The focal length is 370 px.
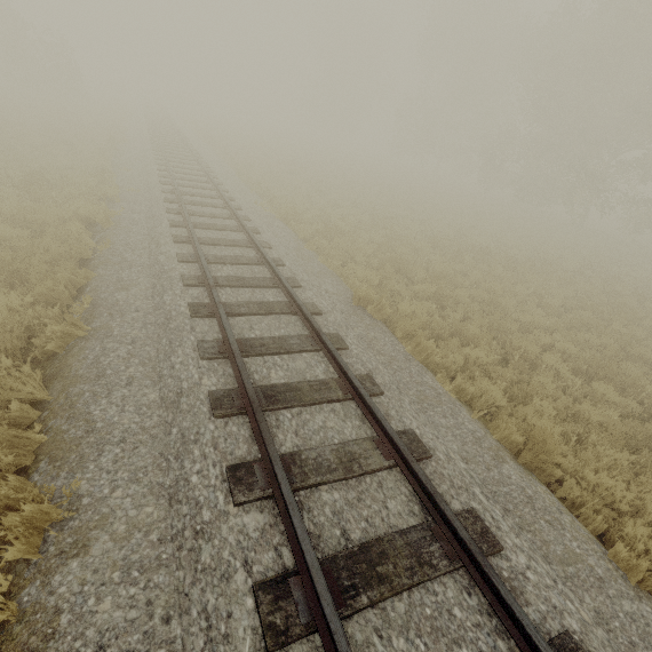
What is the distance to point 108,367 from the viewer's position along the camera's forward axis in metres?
5.11

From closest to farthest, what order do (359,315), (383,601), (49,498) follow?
(383,601) < (49,498) < (359,315)

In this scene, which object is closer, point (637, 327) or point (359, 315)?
point (359, 315)

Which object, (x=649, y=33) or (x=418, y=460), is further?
(x=649, y=33)

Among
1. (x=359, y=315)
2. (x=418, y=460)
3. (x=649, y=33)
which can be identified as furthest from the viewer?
(x=649, y=33)

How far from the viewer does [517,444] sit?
5584 millimetres

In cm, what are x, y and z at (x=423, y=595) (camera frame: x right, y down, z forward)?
(87, 240, 315)

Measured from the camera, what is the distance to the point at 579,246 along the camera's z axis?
74.1 feet

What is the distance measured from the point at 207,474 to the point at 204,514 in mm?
440

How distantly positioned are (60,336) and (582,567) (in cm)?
749

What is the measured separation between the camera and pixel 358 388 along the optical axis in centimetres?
518

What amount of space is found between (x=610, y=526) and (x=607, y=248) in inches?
956

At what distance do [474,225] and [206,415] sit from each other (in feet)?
64.2

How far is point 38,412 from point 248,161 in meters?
23.4

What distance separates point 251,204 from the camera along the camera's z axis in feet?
48.2

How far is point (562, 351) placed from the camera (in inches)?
358

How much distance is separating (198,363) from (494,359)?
6.10 m

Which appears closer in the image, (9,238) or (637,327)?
(9,238)

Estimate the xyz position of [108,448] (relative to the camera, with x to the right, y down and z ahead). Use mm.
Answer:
(-2390, 1356, 3992)

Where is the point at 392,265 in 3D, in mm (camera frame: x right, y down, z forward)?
(2140, -1894, 11761)

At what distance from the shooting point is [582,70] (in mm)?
27380

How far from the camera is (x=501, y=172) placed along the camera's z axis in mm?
34718

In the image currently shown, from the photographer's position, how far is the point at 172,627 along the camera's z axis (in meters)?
2.75
